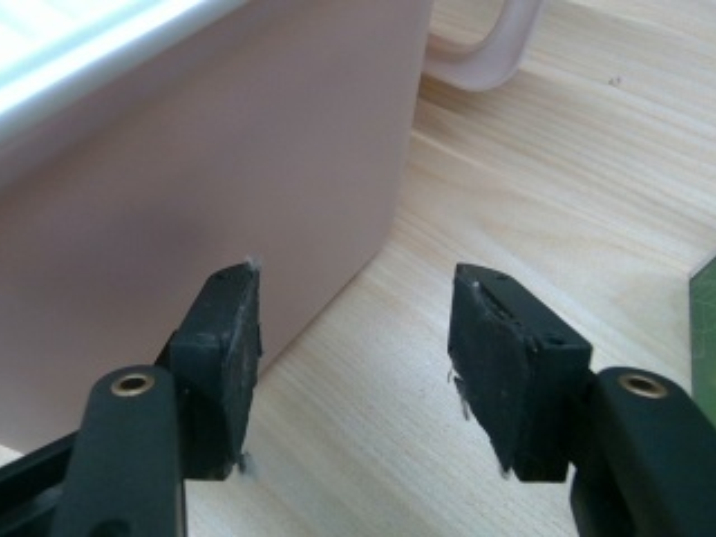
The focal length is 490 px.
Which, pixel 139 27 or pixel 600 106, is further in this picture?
pixel 600 106

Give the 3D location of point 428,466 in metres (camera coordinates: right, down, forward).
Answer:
(0.022, 0.063, 0.157)

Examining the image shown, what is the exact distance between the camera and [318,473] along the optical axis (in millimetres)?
154

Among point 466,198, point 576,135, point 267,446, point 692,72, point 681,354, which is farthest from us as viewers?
point 692,72

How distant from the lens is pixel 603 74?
27.3 centimetres

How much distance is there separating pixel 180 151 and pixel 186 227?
0.52 inches

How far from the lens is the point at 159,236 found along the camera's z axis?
0.080 meters

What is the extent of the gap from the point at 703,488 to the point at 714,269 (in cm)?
16.1

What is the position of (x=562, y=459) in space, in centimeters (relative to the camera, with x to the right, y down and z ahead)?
(3.1, 2.9, 7.7)

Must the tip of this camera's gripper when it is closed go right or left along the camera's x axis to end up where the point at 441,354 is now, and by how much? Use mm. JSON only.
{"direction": "right", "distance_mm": 32}

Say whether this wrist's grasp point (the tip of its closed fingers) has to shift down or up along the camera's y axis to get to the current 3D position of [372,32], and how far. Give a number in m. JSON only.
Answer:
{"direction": "up", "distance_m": 0.052}

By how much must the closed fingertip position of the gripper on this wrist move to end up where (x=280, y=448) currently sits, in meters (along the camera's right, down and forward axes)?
(-0.024, 0.053, 0.045)

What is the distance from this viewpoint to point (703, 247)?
0.688 feet

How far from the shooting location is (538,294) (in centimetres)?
19.4

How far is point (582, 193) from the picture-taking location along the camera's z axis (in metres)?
0.224

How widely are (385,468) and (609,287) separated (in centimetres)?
11.2

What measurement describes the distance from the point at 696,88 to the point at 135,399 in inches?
12.21

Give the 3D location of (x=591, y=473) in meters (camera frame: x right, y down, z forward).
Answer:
(0.032, 0.028, 0.070)

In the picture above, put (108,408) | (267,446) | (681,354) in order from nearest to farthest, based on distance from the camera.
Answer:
(108,408) < (267,446) < (681,354)

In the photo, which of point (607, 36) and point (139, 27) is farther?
point (607, 36)

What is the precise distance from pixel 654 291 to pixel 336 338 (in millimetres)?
123

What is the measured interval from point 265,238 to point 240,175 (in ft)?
0.082

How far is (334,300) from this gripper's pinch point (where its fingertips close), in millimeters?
77

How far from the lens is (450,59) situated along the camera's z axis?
8.80 inches

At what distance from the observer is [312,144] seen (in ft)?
0.325

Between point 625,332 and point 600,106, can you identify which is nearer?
point 625,332

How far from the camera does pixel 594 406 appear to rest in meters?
0.070
